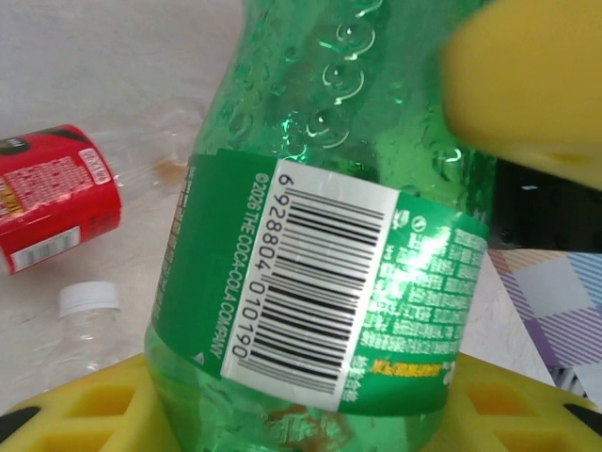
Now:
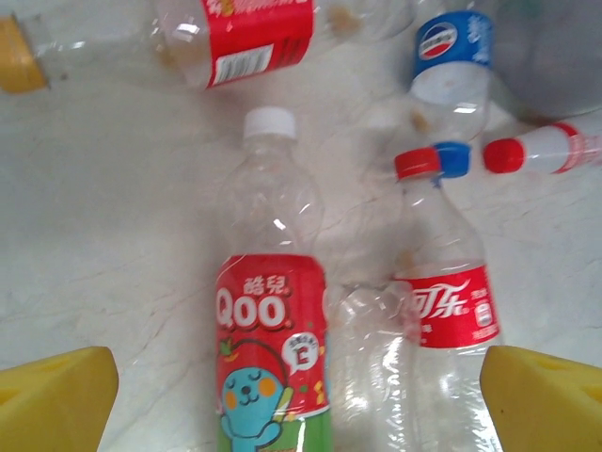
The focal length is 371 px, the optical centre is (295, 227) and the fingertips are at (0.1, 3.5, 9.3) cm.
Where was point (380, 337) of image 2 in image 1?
out of view
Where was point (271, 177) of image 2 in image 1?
[89, 357]
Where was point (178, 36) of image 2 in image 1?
out of view
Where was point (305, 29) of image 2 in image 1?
[111, 205]
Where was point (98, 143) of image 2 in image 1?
out of view
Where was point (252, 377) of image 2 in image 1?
out of view
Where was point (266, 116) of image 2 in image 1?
[81, 292]
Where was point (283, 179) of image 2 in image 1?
[106, 352]
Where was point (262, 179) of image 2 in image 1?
[79, 360]
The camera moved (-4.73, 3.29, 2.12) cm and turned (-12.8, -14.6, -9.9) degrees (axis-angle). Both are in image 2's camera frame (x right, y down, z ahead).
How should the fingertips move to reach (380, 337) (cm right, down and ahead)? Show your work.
Match in image 1: out of view, so can't triangulate
Depth by eye: about 21.5 cm
Right of the camera = (x - centre x) * depth / focal length = (380 - 295) * 21.5 / 371 = 4.9 cm
Down from the camera = (y - centre y) * depth / focal length = (337 - 227) * 21.5 / 371 = 6.4 cm
Offset = (right, down, depth) - fingertips = (4.9, 6.4, 21.5) - (0.1, 3.5, 9.3) = (4.8, 2.9, 12.2) cm
Between the fingers? no
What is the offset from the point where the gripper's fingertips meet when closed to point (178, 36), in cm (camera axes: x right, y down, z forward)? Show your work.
Match in image 1: out of view, so can't triangulate
Depth by eye: about 17.9 cm
Right of the camera = (x - centre x) * depth / focal length = (178 - 295) * 17.9 / 371 = -5.6 cm
Down from the camera = (y - centre y) * depth / focal length = (36 - 227) * 17.9 / 371 = -9.2 cm
Offset = (right, down, depth) - fingertips = (-5.6, -9.2, 17.9) - (0.1, 3.5, 9.3) = (-5.7, -12.7, 8.6) cm
Between the fingers? no
